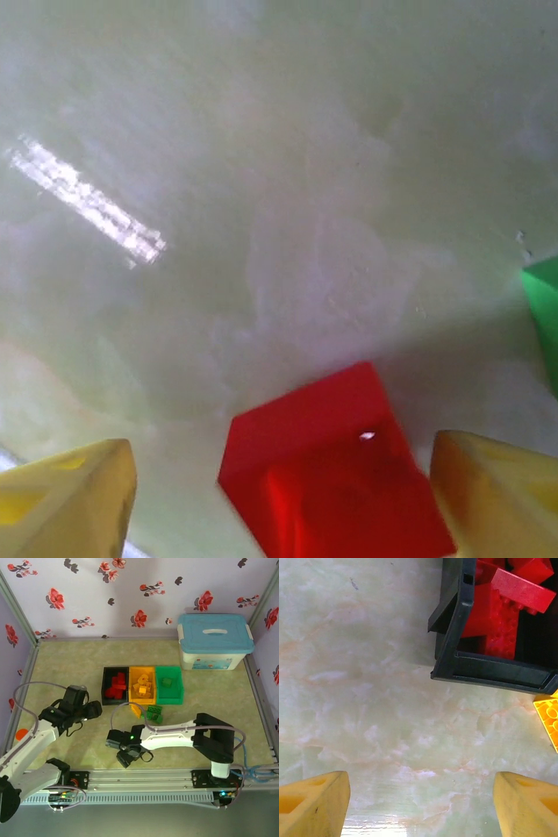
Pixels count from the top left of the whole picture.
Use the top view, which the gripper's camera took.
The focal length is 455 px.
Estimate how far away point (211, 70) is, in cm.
8.0
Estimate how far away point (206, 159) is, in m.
0.084
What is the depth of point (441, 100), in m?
0.079
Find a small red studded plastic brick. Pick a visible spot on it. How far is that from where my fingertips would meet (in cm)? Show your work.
Where the fingertips would meet: at (282, 457), depth ~ 9.3 cm
Small red studded plastic brick: at (335, 494), depth ~ 7.7 cm
Forward = object depth - fingertip depth = 7.7 - 9.3 = -1.6 cm
Right of the fingertips ~ 0.9 cm
Down from the fingertips ~ 0.0 cm
Distance = sqrt(forward**2 + right**2 + down**2) = sqrt((-1.6)**2 + 0.9**2 + 0.0**2) = 1.8 cm
